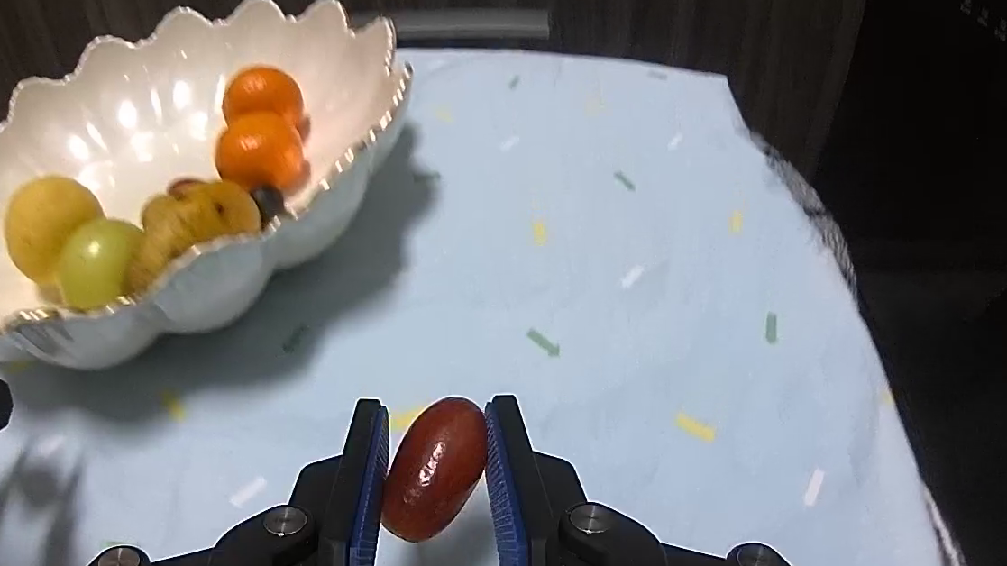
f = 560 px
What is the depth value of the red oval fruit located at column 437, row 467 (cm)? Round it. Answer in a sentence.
The distance from the camera to the red oval fruit located at column 437, row 467 is 11 cm.
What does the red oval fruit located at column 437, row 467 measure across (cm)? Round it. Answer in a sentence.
The red oval fruit located at column 437, row 467 is roughly 2 cm across.
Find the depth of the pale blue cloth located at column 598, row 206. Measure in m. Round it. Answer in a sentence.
From where the picture was taken, the pale blue cloth located at column 598, row 206 is about 0.26 m away.
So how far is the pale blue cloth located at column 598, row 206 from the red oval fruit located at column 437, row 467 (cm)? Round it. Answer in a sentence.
Measured in 3D, the distance from the pale blue cloth located at column 598, row 206 to the red oval fruit located at column 437, row 467 is 18 cm.
